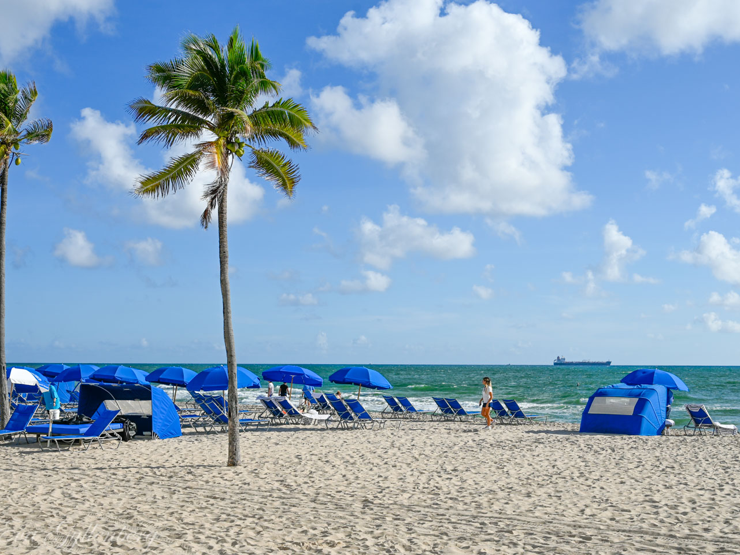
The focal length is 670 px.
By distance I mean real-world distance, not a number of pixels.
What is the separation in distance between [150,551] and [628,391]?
12.5m

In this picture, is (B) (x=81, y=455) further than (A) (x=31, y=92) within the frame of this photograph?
No

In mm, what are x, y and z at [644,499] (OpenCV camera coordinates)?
(3042, 2465, 7354)

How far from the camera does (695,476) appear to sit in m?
9.04

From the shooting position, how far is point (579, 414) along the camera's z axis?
24894 millimetres

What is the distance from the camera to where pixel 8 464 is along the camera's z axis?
32.0 ft

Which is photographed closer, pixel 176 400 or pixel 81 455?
pixel 81 455

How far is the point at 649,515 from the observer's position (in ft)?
21.5

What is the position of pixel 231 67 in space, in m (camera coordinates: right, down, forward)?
(-2.07, -3.13, 9.97)

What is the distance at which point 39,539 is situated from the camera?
5.67m

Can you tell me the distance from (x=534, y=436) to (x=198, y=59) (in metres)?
10.2

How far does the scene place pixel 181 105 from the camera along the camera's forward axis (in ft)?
33.3

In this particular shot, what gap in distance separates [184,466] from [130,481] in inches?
51.8

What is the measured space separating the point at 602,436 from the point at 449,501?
8.30 metres

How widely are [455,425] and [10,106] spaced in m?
12.6

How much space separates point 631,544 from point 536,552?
88 cm

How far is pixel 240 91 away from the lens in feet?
33.0

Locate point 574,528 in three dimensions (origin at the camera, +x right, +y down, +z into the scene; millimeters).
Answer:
(1865, 2292, 6057)

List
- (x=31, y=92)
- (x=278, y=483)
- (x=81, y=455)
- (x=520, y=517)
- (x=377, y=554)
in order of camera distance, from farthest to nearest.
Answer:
(x=31, y=92), (x=81, y=455), (x=278, y=483), (x=520, y=517), (x=377, y=554)

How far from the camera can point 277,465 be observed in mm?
9865

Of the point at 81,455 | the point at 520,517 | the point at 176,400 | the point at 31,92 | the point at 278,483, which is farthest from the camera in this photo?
the point at 176,400

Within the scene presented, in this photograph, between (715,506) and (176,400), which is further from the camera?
(176,400)

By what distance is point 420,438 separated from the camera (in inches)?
544
